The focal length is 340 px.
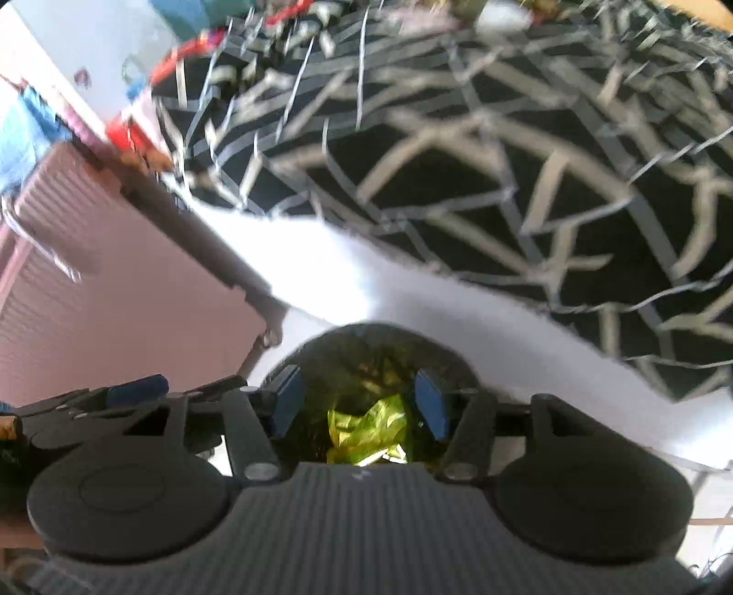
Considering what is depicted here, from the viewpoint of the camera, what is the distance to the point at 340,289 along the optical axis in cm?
60.0

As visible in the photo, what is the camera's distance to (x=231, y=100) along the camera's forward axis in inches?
12.41

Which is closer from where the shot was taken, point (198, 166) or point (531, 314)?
point (198, 166)

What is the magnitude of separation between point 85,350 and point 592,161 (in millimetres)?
770

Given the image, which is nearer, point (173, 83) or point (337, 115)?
point (337, 115)

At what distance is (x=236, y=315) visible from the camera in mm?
814

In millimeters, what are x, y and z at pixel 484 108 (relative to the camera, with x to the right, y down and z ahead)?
(77, -118, 186)

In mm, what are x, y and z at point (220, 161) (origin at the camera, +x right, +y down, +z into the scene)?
(-135, -124, 284)

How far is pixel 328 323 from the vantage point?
35.41 inches

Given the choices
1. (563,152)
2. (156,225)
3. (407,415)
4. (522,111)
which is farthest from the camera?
(156,225)

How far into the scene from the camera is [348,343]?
18.30 inches

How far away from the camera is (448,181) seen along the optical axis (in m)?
0.187

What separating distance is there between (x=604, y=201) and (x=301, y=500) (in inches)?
7.02

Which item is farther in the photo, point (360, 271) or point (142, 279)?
point (142, 279)

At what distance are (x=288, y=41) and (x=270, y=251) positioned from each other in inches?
15.20

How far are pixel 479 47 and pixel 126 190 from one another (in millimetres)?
631

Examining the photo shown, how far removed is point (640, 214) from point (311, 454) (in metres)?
0.542

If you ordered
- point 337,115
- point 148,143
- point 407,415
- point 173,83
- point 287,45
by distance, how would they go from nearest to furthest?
point 337,115
point 173,83
point 287,45
point 148,143
point 407,415

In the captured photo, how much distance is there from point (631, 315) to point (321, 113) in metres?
0.267

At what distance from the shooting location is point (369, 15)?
1.169 feet

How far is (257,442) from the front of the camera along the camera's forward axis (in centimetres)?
6.5

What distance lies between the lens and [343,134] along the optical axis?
21.7cm

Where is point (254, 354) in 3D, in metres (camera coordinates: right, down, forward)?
(-0.318, 0.177, 0.949)
